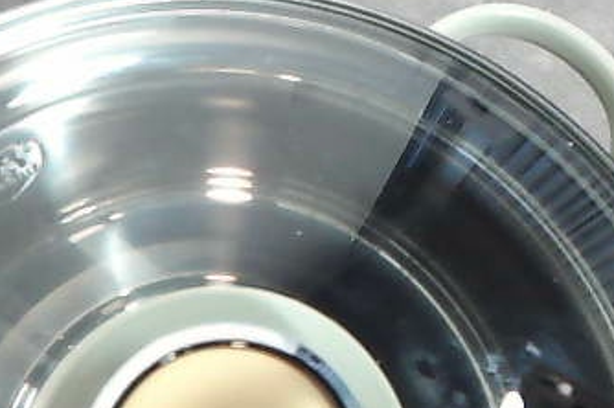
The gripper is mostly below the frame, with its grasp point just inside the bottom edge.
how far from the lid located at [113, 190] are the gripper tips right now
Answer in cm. 12.0
